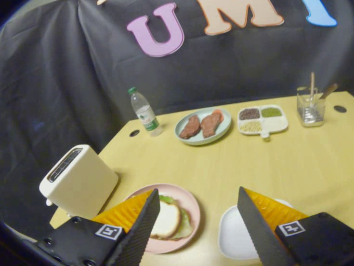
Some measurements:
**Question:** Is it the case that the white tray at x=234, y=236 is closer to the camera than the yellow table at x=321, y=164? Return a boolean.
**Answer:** True

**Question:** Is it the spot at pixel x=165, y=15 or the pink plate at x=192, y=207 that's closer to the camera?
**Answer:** The nearer one is the pink plate at x=192, y=207.

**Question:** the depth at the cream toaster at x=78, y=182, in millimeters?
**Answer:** Depth: 343mm.

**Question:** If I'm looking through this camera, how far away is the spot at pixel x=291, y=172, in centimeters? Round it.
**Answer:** It's about 28cm away.

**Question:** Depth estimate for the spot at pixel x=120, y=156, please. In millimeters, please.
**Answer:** It's about 595mm away.

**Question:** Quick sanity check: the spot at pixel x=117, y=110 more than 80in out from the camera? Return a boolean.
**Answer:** False

